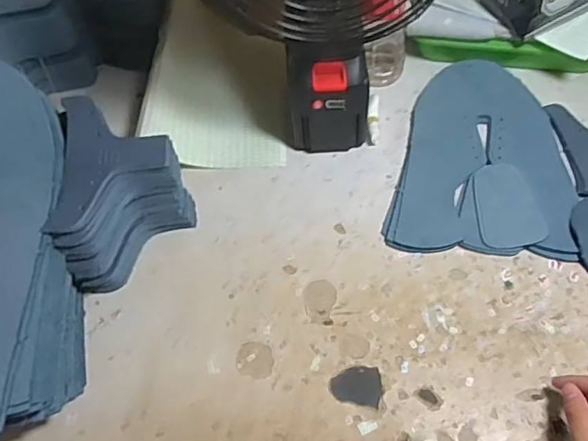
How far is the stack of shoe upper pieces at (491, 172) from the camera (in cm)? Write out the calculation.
Edge pixels: (482, 60), (482, 253)
Physical size ≈ 20.1 cm
Size in the image = 253 − 60 = 193 px
Focal length ≈ 550 px
Depth = focal length × physical size ÷ size in the image = 550 × 20.1 ÷ 193 = 57.3 cm
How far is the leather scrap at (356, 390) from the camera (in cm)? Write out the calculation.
Edge pixels: (328, 387), (383, 387)
Physical size ≈ 4.5 cm
Size in the image = 383 − 328 = 55 px
Depth = focal length × physical size ÷ size in the image = 550 × 4.5 ÷ 55 = 45.0 cm
